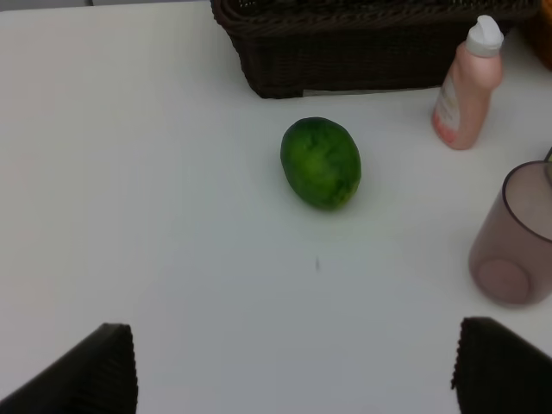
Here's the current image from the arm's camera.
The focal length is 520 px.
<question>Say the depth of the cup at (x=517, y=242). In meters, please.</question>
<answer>From where the picture was taken, the cup at (x=517, y=242) is about 0.337 m away.</answer>
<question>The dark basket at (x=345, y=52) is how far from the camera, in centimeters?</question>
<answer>The range from the camera to the dark basket at (x=345, y=52) is 48.4 cm.</answer>
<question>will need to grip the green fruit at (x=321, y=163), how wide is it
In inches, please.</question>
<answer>Edge to edge, the green fruit at (x=321, y=163) spans 2.5 in.</answer>
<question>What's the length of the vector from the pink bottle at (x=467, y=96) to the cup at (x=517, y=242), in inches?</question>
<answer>A straight line from the pink bottle at (x=467, y=96) to the cup at (x=517, y=242) would be 6.3 in long.</answer>
